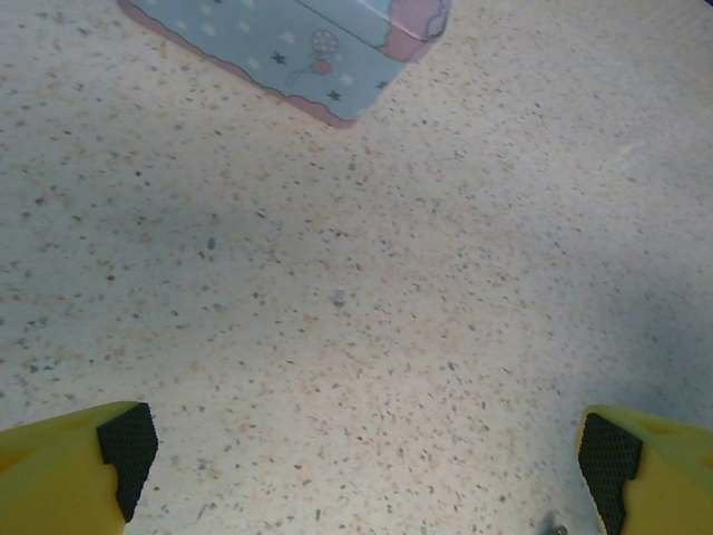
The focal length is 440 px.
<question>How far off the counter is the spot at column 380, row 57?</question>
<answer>0.059 m.</answer>
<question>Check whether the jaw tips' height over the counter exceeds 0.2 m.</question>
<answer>No.</answer>
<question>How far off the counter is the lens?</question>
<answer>0.190 m.</answer>
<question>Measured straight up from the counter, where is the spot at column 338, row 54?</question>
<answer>0.049 m.</answer>
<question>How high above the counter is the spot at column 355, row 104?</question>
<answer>0.023 m.</answer>
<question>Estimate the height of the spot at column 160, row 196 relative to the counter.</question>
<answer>0.000 m.</answer>
